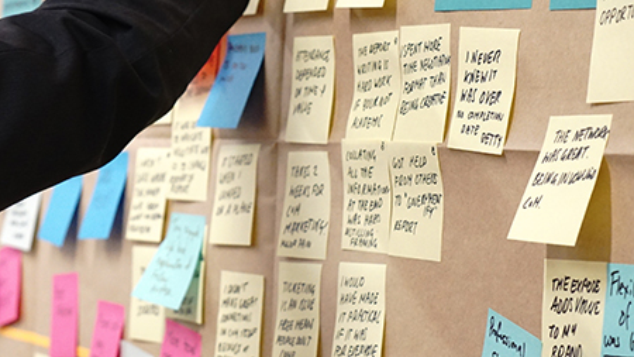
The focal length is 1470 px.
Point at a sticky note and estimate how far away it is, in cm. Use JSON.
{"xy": [561, 181], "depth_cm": 139.8}
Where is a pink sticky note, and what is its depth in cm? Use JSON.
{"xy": [64, 316], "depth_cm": 192.1}
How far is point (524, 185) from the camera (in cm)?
143.8
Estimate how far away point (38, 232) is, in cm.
197.9
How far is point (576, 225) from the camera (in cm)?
137.2
